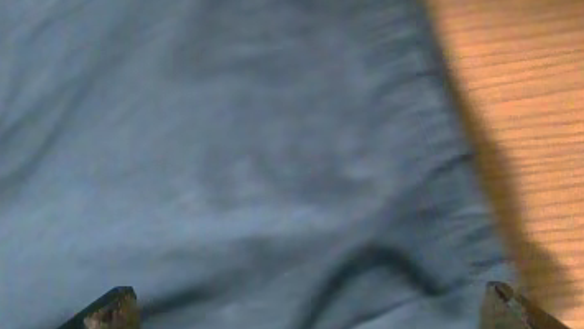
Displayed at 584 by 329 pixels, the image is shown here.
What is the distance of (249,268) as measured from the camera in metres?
0.234

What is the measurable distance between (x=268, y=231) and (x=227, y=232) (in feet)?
0.059

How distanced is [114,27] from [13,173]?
82mm

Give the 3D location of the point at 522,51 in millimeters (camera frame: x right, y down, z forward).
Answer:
(89, -43, 201)

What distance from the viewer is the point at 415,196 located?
21.8cm

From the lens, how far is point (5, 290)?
254 mm

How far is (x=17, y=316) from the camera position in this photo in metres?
0.256

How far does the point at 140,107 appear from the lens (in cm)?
22.7

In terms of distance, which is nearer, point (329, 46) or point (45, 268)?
point (329, 46)

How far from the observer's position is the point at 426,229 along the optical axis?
0.721 feet

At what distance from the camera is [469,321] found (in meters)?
0.225

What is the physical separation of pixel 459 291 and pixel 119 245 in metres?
0.148

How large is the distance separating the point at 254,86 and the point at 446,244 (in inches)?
4.02

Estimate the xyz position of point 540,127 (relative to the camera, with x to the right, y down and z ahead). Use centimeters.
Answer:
(9.7, -1.4, 20.5)

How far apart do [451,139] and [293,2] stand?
8.3 cm

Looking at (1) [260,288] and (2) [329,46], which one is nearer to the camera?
(2) [329,46]

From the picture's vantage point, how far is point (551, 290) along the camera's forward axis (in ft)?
0.711

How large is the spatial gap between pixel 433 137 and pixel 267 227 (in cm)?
7.9

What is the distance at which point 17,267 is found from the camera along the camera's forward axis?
25.0cm

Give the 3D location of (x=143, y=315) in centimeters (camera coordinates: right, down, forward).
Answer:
(-6.6, 6.7, 24.6)

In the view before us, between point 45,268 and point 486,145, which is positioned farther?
point 45,268
